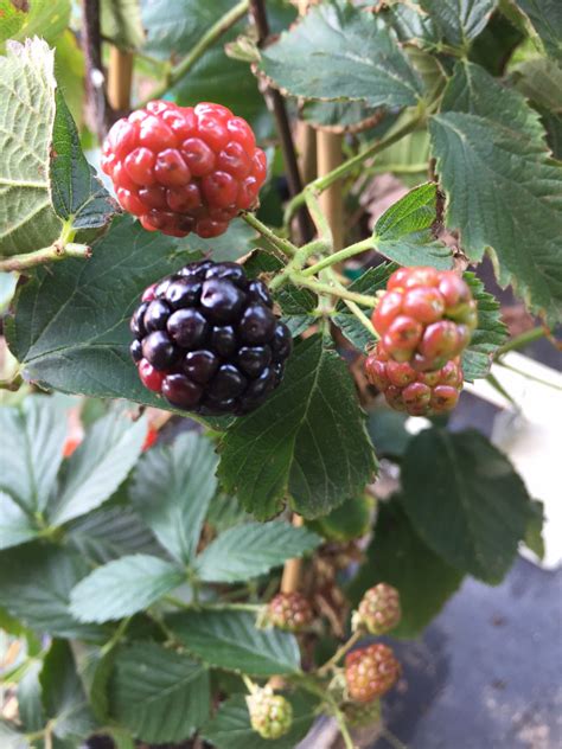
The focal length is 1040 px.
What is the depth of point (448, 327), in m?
0.125
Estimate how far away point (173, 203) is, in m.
0.139
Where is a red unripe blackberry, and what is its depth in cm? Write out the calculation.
Pixel: (184, 167)
Edge pixels: (102, 154), (264, 179)
Size in pixels = sqrt((264 - 102)^2 + (179 - 154)^2) = 164 px
Actual size ≈ 2.2 cm
Depth = focal length * actual size / size in pixels = 1040 * 2.2 / 164 = 14.0 cm
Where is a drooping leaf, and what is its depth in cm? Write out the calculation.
Pixel: (301, 440)
Edge pixels: (259, 516), (342, 362)
Size in pixels = sqrt((342 - 259)^2 + (516 - 362)^2) = 175 px
Actual size ≈ 2.7 cm
Depth = focal length * actual size / size in pixels = 1040 * 2.7 / 175 = 16.0 cm
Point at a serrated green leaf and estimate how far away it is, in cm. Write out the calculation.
Pixel: (90, 314)
Edge pixels: (48, 385), (145, 231)
Size in pixels = sqrt((145 - 48)^2 + (385 - 231)^2) = 182 px
Actual size ≈ 2.9 cm
Depth = focal length * actual size / size in pixels = 1040 * 2.9 / 182 = 16.6 cm
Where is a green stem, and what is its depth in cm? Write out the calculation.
Pixel: (352, 164)
Edge pixels: (285, 211), (423, 114)
Size in pixels = sqrt((423 - 285)^2 + (211 - 114)^2) = 169 px
Actual size ≈ 3.1 cm
Depth = focal length * actual size / size in pixels = 1040 * 3.1 / 169 = 19.1 cm
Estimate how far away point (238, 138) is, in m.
0.142
